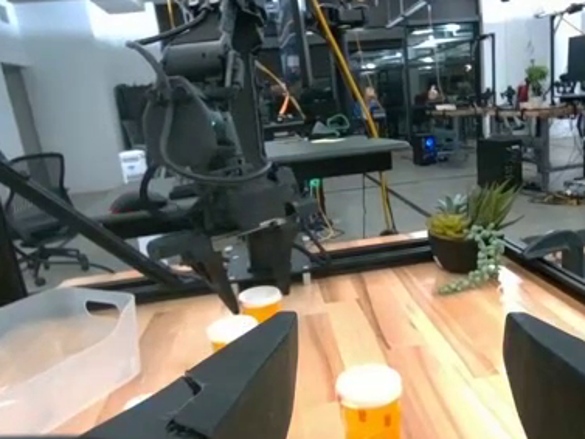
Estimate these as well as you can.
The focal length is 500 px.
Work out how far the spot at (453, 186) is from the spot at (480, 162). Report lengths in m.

The distance is about 0.45 m.

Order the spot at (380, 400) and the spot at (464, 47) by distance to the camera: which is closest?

It's the spot at (380, 400).

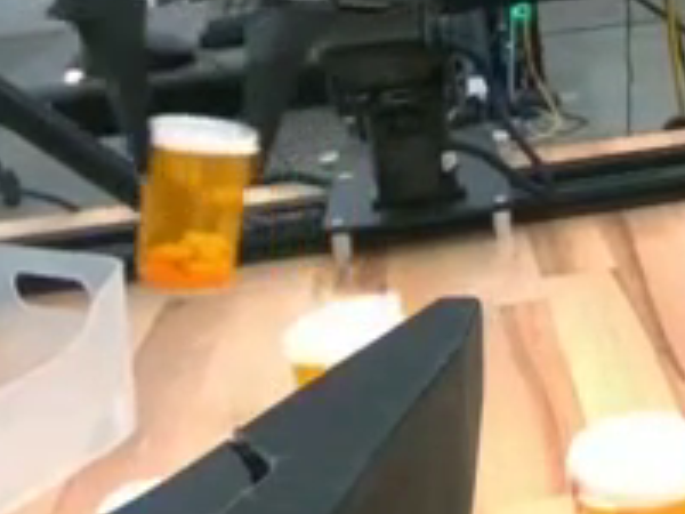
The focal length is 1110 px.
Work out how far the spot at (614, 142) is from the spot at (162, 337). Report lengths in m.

The distance is about 0.37 m.

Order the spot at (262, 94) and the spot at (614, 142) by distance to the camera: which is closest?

It's the spot at (262, 94).

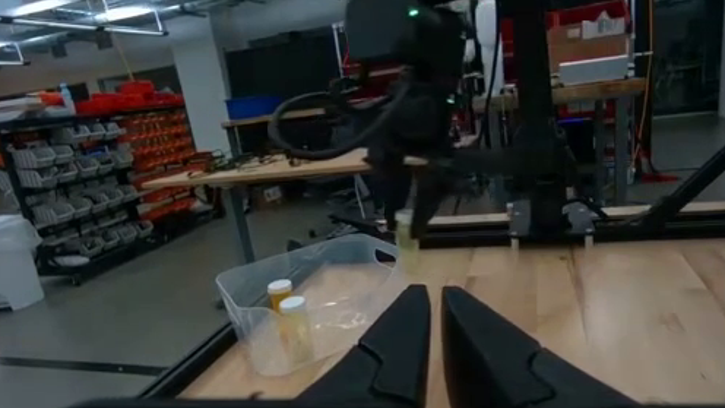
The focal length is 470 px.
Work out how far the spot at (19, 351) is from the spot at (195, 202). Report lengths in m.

The distance is about 1.65 m.

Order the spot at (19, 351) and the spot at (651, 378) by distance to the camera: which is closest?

It's the spot at (651, 378).

